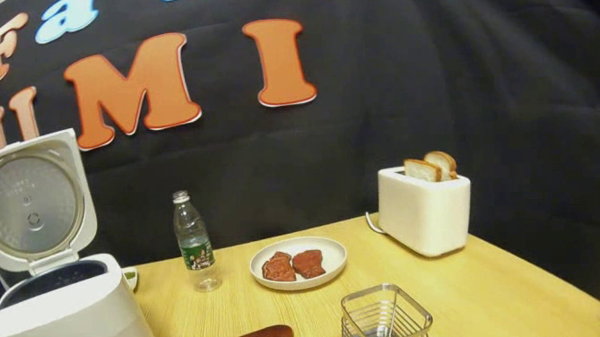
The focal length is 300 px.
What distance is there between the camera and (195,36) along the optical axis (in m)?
0.679

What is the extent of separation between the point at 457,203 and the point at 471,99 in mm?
532

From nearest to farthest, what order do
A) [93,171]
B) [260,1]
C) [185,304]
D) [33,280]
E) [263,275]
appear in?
[33,280] < [185,304] < [263,275] < [93,171] < [260,1]

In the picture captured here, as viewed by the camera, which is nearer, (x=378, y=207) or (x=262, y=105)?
(x=262, y=105)

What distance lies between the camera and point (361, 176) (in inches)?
33.41

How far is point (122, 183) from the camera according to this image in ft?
2.219

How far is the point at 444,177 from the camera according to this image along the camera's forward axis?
0.528 m

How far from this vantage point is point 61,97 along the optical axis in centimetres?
58.8

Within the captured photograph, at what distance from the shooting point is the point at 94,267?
0.342m

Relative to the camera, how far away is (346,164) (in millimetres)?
832

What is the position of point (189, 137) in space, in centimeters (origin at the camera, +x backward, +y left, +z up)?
(-71.3, 28.2, 10.0)

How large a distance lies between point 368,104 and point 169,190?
2.059 ft

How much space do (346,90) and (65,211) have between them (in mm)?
764

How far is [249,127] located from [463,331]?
2.259 ft

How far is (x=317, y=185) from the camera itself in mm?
817

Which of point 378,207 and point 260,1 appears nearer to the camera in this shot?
point 260,1

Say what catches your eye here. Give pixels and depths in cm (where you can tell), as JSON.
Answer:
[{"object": "water bottle", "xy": [195, 240]}, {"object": "toaster", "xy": [422, 209], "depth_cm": 50.0}, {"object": "wire chopstick holder", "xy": [386, 335]}, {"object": "plate", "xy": [330, 262]}]

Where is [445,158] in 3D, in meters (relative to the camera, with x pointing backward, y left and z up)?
(-0.529, -0.292, 0.035)
